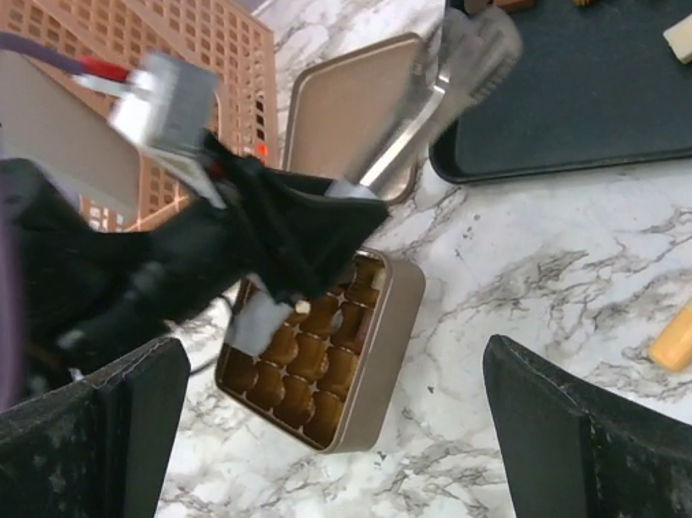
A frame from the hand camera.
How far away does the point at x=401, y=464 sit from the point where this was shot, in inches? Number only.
18.3

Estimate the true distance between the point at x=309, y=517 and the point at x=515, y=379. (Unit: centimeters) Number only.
46.6

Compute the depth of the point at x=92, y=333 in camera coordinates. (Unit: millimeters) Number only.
277

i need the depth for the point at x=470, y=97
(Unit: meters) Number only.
0.361

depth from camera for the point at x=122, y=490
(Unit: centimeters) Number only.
10.6

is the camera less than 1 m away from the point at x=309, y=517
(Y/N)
Y

